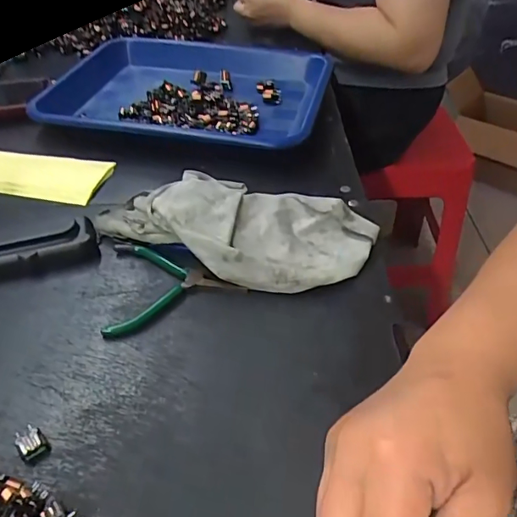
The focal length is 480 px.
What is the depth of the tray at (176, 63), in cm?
61.4
